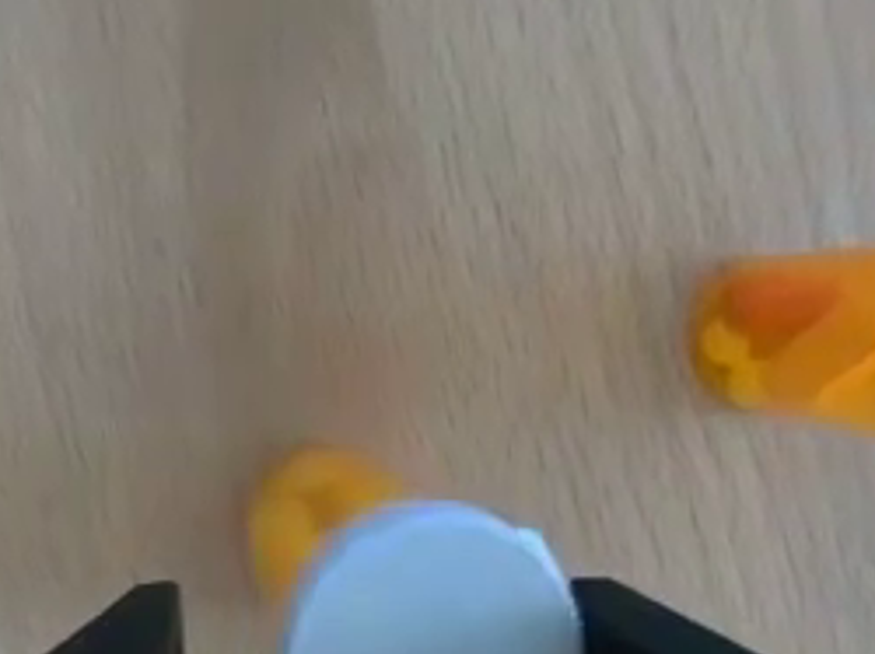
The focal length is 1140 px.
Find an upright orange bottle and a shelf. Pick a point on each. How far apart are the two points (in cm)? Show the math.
Upright orange bottle: at (404, 634), depth: about 9.1 cm
Shelf: at (54, 117), depth: about 14.7 cm
Gap in the image plane: about 6.9 cm
Depth gap = 14.7 - 9.1 = 5.6 cm
Total distance = sqrt(gap in the image plane^2 + depth gap^2) = sqrt(6.9^2 + 5.6^2) = 8.9 cm
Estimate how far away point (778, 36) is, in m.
0.16
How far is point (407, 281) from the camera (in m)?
0.16
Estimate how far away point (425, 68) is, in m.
0.15
